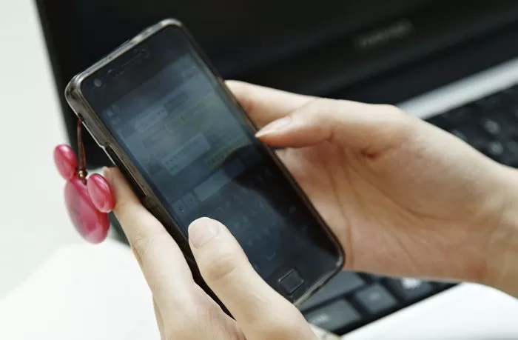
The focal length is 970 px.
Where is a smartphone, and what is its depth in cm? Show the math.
Pixel: (200, 157)
Edges: (105, 57), (320, 284)
Size in pixels = √((320 - 105)² + (284 - 57)²) = 313 px
True size ≈ 12.7 cm
Distance from the camera = focal length × true size / size in pixels = 970 × 12.7 / 313 = 39.4 cm
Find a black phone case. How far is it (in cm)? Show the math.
Pixel: (138, 178)
Edges: (83, 72), (311, 292)
Size in pixels = √((311 - 83)² + (292 - 72)²) = 317 px
True size ≈ 12.2 cm
Distance from the camera = focal length × true size / size in pixels = 970 × 12.2 / 317 = 37.3 cm
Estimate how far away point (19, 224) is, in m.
0.445
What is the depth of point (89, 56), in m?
0.443
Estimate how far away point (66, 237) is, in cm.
45.0
